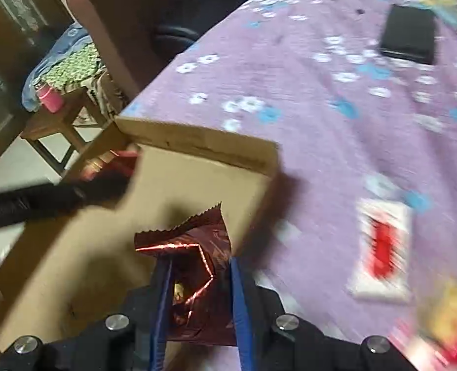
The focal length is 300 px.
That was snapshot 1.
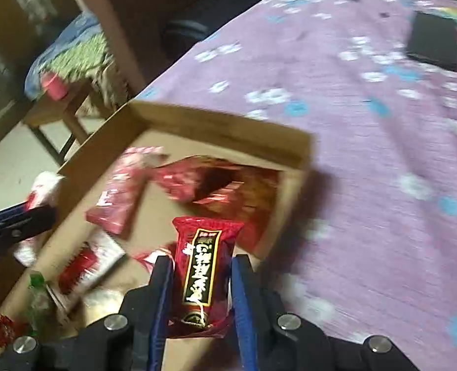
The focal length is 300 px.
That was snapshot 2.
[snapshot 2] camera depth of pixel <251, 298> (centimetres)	9.3
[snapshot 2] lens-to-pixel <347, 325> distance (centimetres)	16.1
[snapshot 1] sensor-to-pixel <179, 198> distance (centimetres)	27.3
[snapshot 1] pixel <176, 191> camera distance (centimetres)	27.9
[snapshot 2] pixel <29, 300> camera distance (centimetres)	21.6
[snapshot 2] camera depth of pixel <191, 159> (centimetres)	22.6
